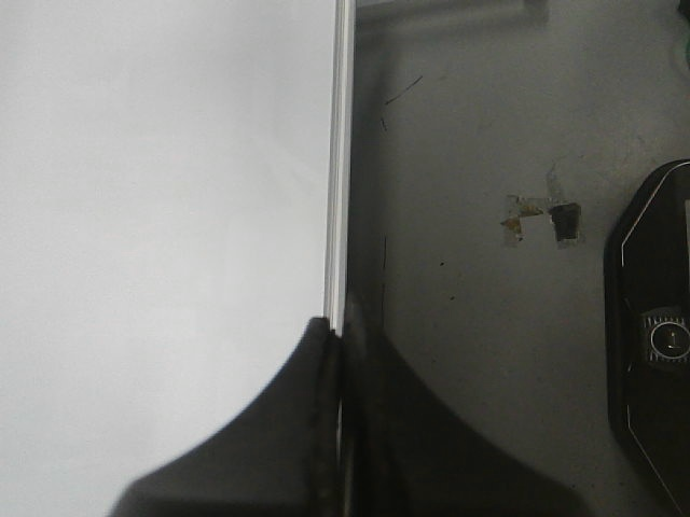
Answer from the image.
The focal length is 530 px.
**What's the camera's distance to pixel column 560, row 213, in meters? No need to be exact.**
0.93 meters

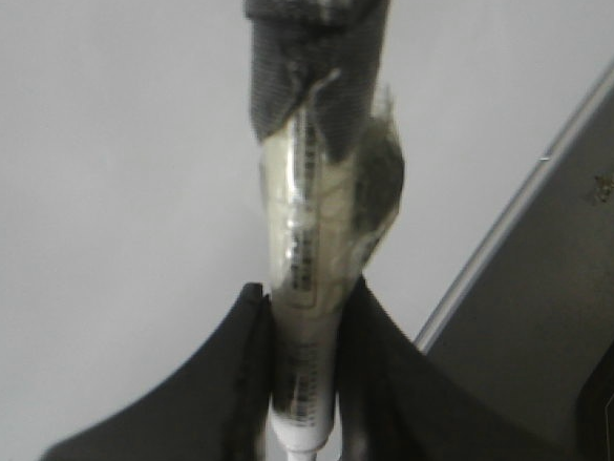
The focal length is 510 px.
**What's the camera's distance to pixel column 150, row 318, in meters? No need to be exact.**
0.22 meters

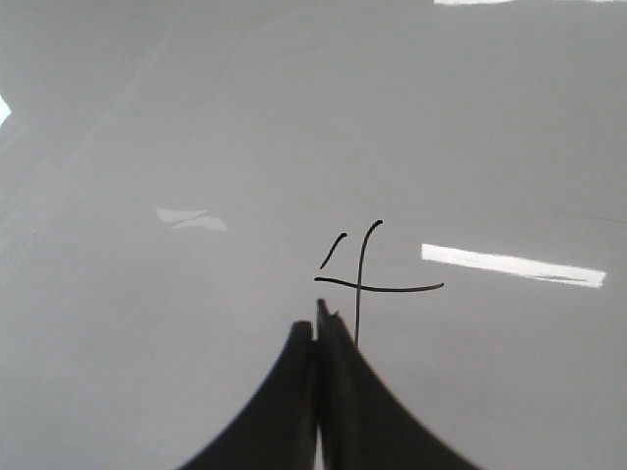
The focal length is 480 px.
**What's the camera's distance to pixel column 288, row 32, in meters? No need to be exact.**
0.47 meters

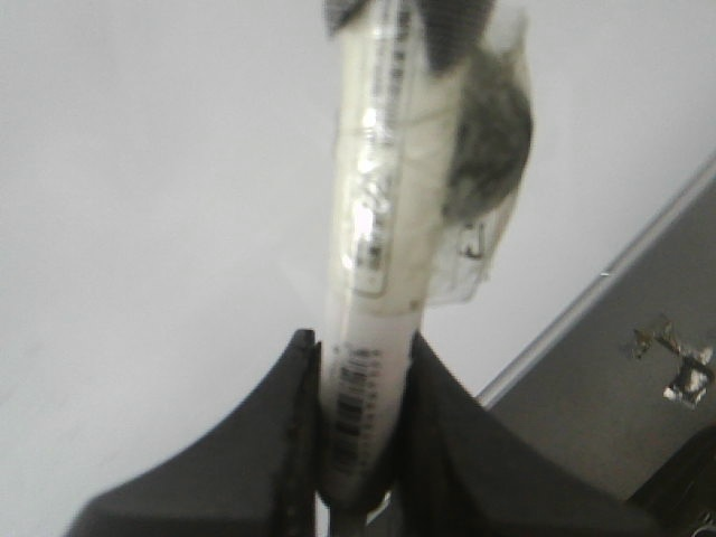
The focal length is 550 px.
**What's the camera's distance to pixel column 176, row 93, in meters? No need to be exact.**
0.20 meters

